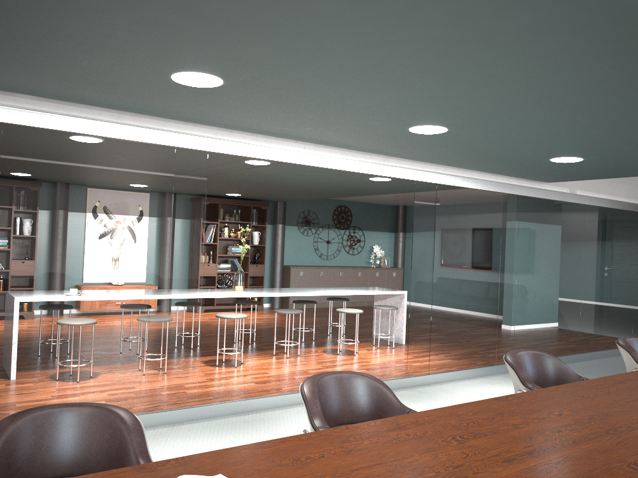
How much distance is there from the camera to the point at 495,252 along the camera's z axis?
5.79 m

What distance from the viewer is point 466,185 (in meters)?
5.49

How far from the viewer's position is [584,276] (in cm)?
676

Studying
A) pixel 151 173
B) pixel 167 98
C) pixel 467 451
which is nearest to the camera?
pixel 467 451

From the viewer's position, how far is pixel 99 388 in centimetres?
356

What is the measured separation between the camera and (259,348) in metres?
6.66

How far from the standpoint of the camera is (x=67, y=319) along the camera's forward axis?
344 centimetres

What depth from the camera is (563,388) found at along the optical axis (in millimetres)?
2334

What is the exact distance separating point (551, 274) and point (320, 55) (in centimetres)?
497

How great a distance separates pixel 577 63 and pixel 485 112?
2.89 feet

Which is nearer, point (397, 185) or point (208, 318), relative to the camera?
point (397, 185)

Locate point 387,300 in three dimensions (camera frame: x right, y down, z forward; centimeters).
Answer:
(93, 84, 767)

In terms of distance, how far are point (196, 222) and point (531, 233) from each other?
386 cm

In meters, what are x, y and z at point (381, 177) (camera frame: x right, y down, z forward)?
(0.69, -0.68, 6.21)

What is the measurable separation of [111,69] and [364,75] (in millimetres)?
1178

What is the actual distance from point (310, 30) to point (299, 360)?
14.9 ft

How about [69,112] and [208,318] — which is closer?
[69,112]

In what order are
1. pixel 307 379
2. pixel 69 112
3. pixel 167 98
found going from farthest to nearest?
pixel 69 112, pixel 167 98, pixel 307 379

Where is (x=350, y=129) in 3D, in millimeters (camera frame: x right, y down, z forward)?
(211, -728, 3744)

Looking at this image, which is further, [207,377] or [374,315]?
[374,315]

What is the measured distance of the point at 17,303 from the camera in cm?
329

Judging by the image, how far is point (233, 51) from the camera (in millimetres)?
2308

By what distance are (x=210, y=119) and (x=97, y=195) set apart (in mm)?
859
